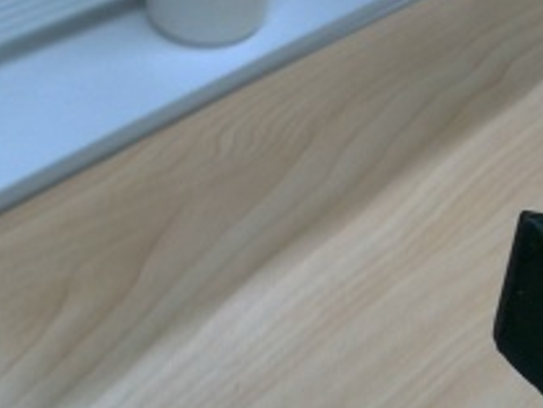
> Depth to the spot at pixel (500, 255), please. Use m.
0.252 m
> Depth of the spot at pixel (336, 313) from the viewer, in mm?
221 mm
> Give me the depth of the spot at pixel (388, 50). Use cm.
34.4 cm
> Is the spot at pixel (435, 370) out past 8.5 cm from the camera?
yes
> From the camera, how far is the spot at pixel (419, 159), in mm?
286 mm
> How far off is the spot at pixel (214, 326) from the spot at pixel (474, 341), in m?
0.098 m
